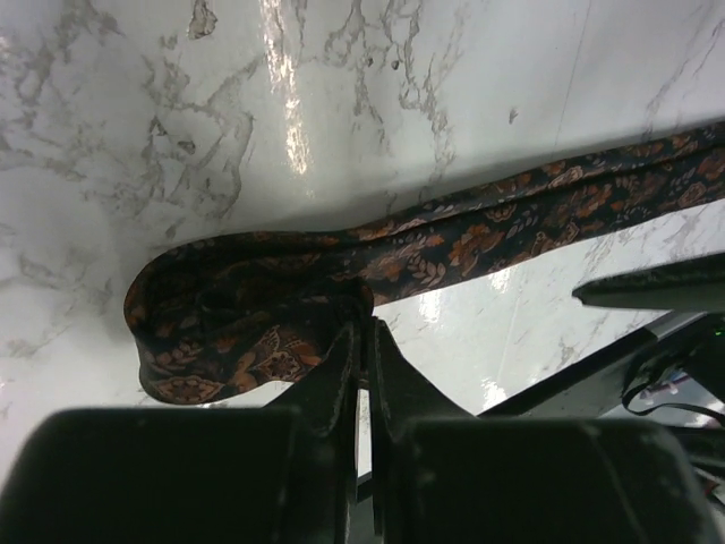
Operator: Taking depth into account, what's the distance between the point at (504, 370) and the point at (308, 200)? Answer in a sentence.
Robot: Between the point at (504, 370) and the point at (308, 200), the distance is 0.216m.
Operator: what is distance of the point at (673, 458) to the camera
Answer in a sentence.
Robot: The depth of the point at (673, 458) is 0.032m.
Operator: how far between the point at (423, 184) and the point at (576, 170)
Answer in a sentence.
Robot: The direct distance between the point at (423, 184) and the point at (576, 170) works out to 0.079m.
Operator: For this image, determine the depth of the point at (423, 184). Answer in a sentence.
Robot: As far as I can tell, the point at (423, 184) is 0.168m from the camera.
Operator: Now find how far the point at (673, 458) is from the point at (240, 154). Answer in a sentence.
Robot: The straight-line distance between the point at (240, 154) and the point at (673, 458) is 0.123m.
